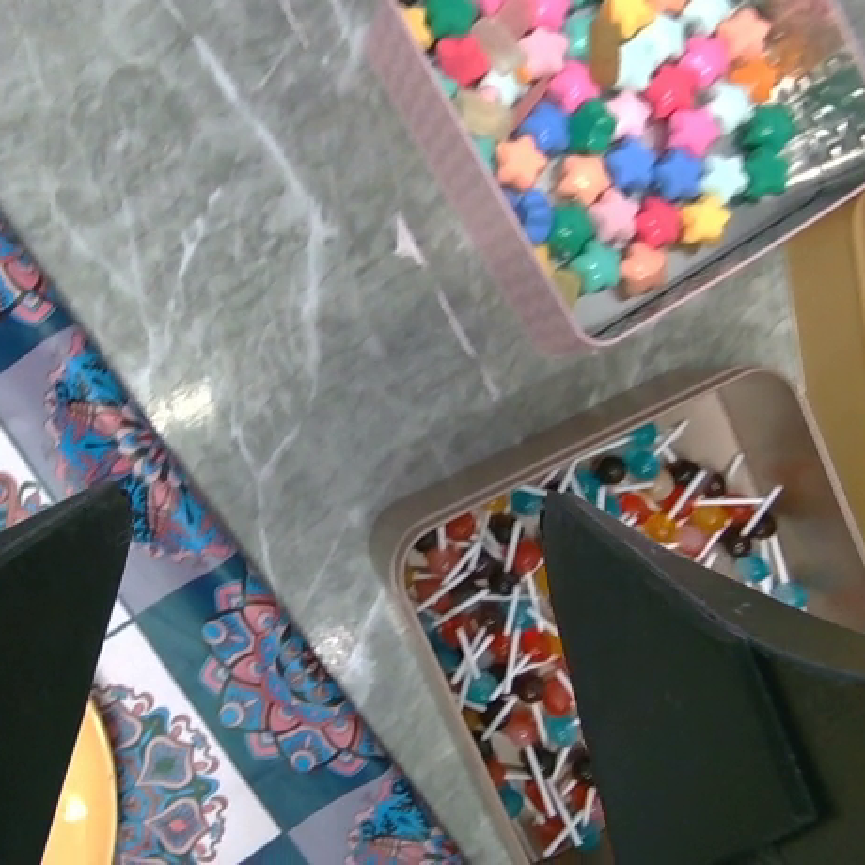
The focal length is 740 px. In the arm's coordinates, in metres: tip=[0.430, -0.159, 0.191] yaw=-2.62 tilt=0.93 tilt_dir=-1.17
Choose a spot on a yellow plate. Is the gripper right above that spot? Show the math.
Yellow plate: pixel (85, 822)
Where the gripper would land: (293, 473)
Error right in the picture ≈ -0.084 m
Error up in the picture ≈ -0.143 m
Picture right, in the arm's axes = (cos(yaw), sin(yaw)) = (cos(-2.62), sin(-2.62)) = (-0.867, -0.498)
Picture up, in the arm's axes = (-sin(yaw), cos(yaw)) = (0.498, -0.867)
Move = error right × picture right + error up × picture up = -0.084 × (-0.867, -0.498) + (-0.143) × (0.498, -0.867) = (0.002, 0.166) m
Target = tip + move = (0.430, -0.159) + (0.002, 0.166) = (0.432, 0.007) m
Distance to move = √(0.002² + 0.166²) = 0.166 m
Lined up (within 0.02 m)? 0.166 ≥ 0.02, so no
